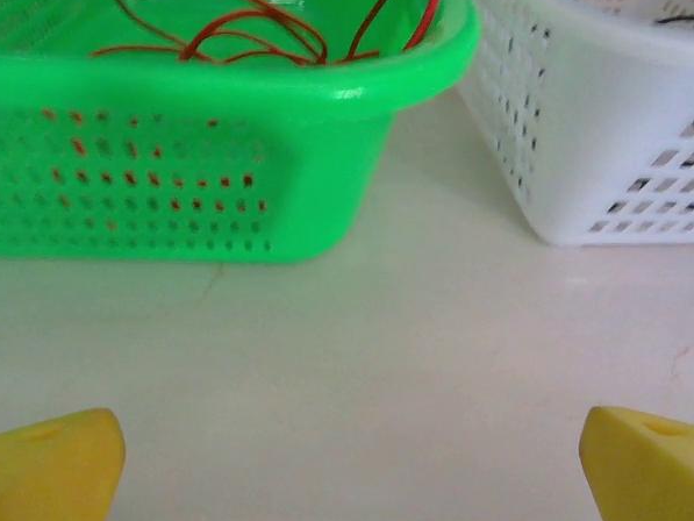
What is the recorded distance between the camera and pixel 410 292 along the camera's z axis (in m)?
0.19

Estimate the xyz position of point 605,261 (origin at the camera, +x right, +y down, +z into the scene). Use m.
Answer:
(0.118, 0.000, 0.209)

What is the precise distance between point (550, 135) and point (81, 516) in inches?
7.00

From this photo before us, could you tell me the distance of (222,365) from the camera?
15.9 cm

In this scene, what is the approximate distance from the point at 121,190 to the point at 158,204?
12 millimetres

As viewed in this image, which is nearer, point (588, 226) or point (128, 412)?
point (128, 412)

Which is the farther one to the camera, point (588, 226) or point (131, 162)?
point (588, 226)

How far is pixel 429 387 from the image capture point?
15.9 centimetres

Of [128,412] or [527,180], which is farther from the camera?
[527,180]

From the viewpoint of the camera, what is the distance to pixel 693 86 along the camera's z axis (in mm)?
125

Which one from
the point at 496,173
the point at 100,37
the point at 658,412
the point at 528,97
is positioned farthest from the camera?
the point at 100,37

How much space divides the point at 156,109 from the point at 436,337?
0.12 m

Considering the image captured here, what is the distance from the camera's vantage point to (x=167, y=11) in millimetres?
382

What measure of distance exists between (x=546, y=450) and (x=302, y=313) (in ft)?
0.32

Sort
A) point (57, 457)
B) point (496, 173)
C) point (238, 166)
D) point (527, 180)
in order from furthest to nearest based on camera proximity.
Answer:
point (496, 173) > point (527, 180) > point (238, 166) > point (57, 457)

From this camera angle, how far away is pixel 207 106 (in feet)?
0.34

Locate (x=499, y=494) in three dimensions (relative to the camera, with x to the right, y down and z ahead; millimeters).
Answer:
(45, 70, 135)

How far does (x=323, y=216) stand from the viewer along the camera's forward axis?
166mm

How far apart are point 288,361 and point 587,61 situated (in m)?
0.14

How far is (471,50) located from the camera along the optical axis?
0.437 ft

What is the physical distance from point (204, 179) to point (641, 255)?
19.7cm

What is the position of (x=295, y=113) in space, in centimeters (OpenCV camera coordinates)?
(-1.2, -3.5, 10.8)

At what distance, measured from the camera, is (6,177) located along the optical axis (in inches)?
5.32
